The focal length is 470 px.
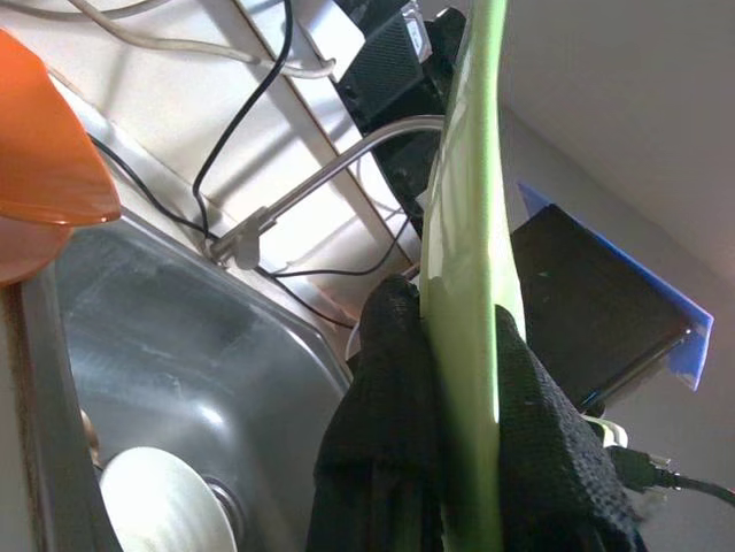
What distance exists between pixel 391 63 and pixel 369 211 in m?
0.218

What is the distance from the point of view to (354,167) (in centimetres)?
60.7

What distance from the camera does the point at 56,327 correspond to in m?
0.269

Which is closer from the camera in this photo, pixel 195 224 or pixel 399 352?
pixel 399 352

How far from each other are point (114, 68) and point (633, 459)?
0.493m

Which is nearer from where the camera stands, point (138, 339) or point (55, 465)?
point (55, 465)

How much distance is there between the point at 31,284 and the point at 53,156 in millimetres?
81

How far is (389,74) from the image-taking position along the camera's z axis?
2.153 ft

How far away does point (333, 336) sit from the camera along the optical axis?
829 mm

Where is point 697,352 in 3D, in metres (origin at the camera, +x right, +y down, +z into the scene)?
(0.447, 0.097, 0.626)

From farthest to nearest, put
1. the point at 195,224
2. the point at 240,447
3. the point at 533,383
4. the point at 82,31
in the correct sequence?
the point at 240,447, the point at 195,224, the point at 82,31, the point at 533,383

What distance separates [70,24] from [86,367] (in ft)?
1.031

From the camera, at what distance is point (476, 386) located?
0.062 metres

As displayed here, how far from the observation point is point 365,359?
70 millimetres

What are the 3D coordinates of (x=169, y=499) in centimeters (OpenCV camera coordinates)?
(-20.0, 21.7, 45.7)

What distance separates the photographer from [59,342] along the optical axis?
0.264 meters

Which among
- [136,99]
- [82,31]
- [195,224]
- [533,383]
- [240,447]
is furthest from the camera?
[240,447]

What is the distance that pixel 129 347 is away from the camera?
1.647ft

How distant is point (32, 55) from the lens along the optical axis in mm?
299

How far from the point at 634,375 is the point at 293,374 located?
1.515 feet

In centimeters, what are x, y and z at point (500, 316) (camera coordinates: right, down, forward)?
(2.0, 0.6, 7.2)

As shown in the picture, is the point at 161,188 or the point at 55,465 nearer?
the point at 55,465

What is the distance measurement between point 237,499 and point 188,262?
1.051 feet
